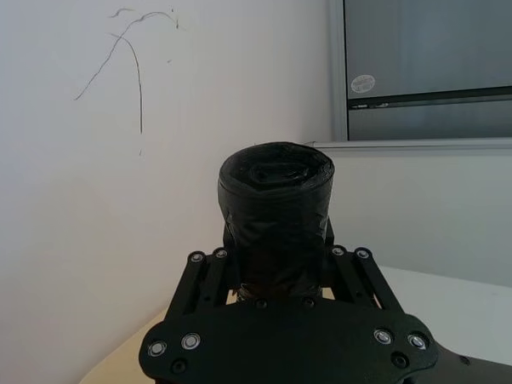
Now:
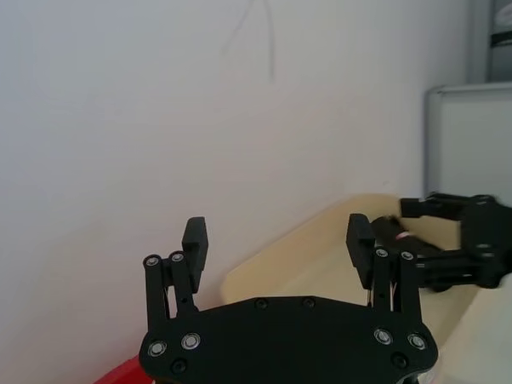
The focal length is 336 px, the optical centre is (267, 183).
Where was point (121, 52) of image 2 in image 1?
out of view
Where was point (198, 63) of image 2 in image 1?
[40, 111]
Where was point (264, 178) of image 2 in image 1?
[131, 245]
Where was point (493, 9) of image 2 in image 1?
[347, 79]
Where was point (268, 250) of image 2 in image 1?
[138, 332]
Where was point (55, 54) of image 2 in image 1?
out of view
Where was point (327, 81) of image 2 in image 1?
[204, 135]
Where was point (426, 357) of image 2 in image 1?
on the gripper
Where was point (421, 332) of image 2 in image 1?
on the gripper
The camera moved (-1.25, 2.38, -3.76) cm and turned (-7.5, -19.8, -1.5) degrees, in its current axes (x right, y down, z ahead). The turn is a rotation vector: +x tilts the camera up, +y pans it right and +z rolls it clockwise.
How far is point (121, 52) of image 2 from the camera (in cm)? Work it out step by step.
Match in image 1: out of view, so can't triangulate
Depth by eye: about 30.2 cm
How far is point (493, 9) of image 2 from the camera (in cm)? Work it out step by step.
Match in image 1: (347, 79)
Lens distortion: small
With the camera's turn undone = (347, 79) rotated by (7.5, 19.8, 1.5) degrees = (501, 10)
Parallax in x = 501 - 493 = 8 px, too small to triangulate
Depth by eye: about 90.6 cm
